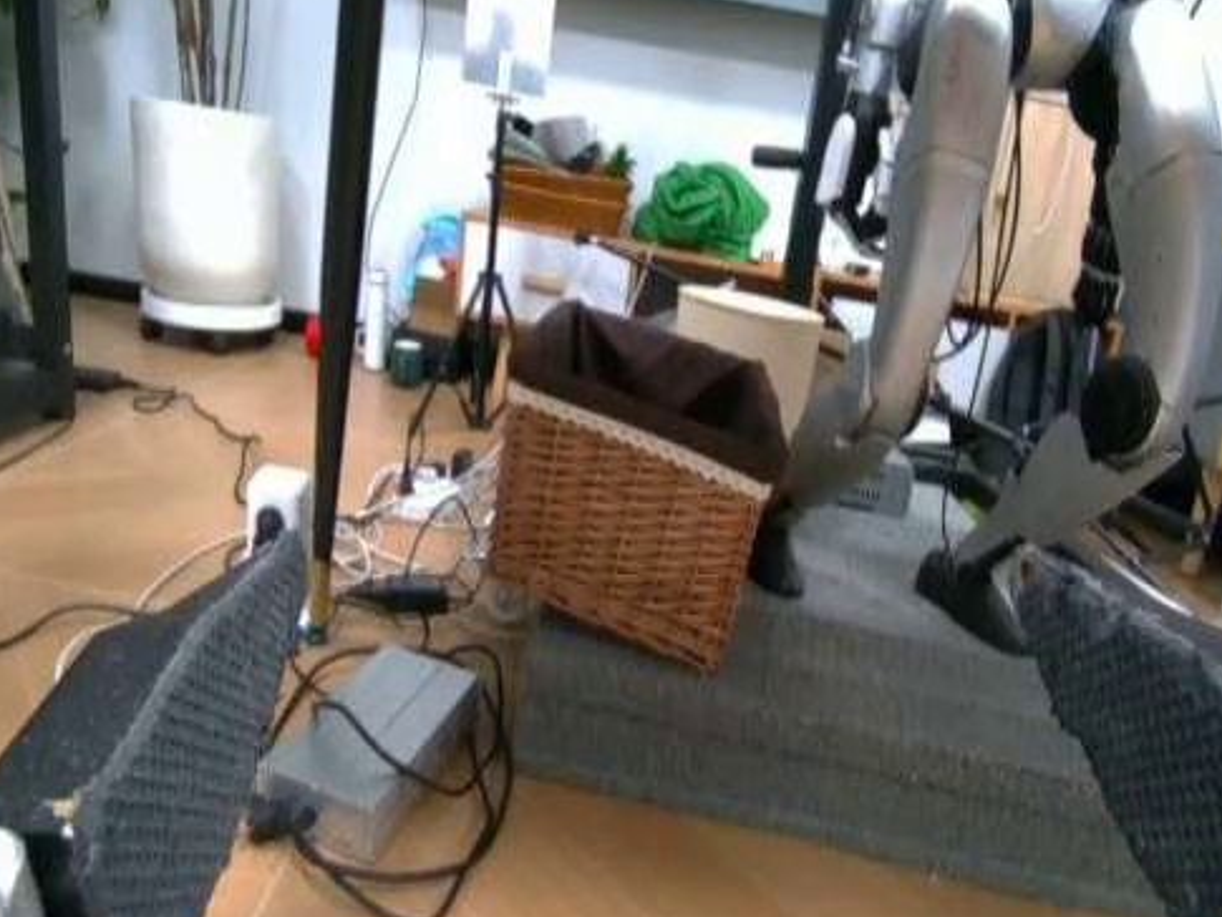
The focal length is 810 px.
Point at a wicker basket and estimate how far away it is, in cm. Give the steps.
Position in the image: (623, 530)
Opposite edges: (499, 485), (742, 577)
Size in pixels = √((742 - 499)² + (577 - 485)²) = 260 px
Physical size ≈ 29.2 cm
Distance from the camera = focal length · physical size / size in pixels = 810 · 29.2 / 260 = 91.0 cm
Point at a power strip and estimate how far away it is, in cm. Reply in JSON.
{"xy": [416, 701], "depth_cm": 94.4}
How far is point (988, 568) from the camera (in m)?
1.183
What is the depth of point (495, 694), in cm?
107.4
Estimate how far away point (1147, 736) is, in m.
0.094
